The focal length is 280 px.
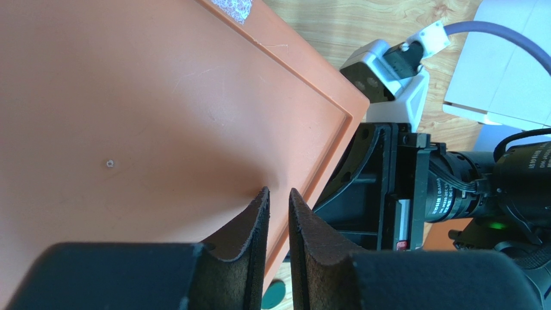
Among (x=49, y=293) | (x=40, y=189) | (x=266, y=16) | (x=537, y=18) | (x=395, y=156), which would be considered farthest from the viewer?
(x=537, y=18)

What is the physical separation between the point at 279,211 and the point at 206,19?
0.340 feet

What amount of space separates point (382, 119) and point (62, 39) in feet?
0.628

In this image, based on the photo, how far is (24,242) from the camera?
0.304 ft

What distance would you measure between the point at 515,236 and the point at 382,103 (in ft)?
0.485

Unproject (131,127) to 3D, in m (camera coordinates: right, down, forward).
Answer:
(-0.050, -0.010, 0.094)

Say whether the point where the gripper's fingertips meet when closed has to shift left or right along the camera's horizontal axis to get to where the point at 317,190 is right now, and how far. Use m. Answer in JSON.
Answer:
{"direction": "right", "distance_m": 0.023}

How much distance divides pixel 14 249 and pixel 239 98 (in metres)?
0.093

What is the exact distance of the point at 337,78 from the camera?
0.142m

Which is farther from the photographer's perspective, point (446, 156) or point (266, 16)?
point (446, 156)

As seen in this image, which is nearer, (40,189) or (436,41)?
(40,189)

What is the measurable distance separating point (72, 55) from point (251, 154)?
74mm

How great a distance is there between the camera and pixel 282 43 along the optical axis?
0.386 feet

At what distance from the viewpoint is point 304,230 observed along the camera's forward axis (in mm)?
89

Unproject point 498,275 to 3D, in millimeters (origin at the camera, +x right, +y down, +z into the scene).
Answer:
(24, 13, 31)

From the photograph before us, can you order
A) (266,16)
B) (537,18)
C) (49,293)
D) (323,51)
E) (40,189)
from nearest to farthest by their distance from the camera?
(49,293), (40,189), (266,16), (323,51), (537,18)

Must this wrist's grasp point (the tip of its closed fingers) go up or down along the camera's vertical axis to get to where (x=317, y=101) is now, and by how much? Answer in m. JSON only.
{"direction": "up", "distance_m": 0.048}

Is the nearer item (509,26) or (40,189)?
(40,189)

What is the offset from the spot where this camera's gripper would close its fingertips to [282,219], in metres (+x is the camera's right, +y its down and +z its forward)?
(0.002, 0.016, 0.012)

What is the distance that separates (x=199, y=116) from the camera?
0.106m

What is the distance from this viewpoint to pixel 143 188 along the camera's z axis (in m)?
0.105

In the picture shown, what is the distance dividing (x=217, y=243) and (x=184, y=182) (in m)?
0.047

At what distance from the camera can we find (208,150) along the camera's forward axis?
0.377 feet

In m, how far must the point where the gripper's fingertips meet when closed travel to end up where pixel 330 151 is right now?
0.040

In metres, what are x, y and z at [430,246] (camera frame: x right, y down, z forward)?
(0.422, 0.247, 0.775)

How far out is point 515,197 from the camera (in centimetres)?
18.4

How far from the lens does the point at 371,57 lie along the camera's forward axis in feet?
0.629
